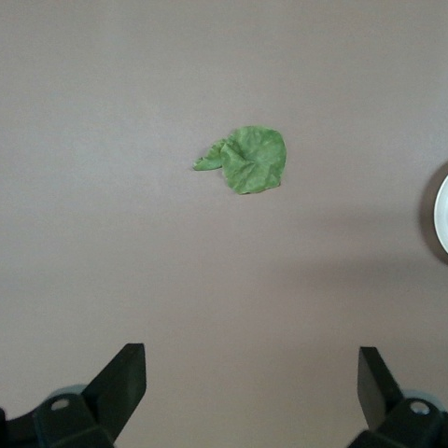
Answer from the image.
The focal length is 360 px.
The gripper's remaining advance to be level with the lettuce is 409 millimetres.
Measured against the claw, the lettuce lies left.
